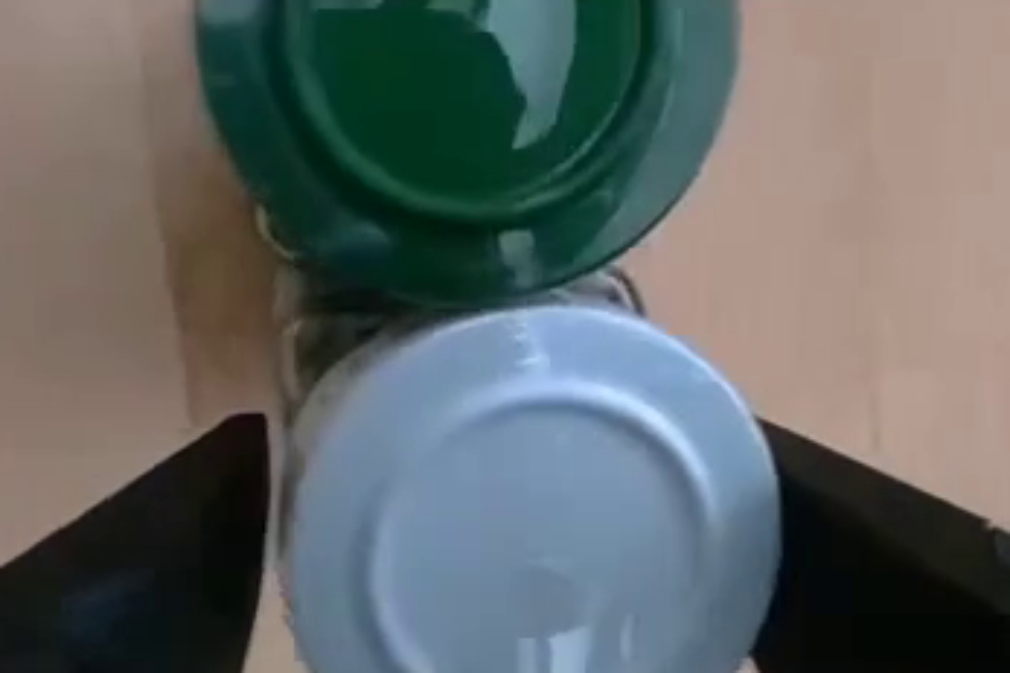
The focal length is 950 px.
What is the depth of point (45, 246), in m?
0.180
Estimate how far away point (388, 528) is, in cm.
8.0
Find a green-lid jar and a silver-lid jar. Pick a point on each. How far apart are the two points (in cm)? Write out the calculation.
Green-lid jar: at (461, 33), depth ~ 7.7 cm
Silver-lid jar: at (531, 540), depth ~ 8.2 cm
Offset in the image plane ~ 4.3 cm
Depth offset = 8.2 - 7.7 = 0.5 cm
Straight-line distance = sqrt(offset in the image plane**2 + depth offset**2) = sqrt(4.3**2 + 0.5**2) = 4.3 cm
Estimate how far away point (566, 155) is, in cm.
7.9
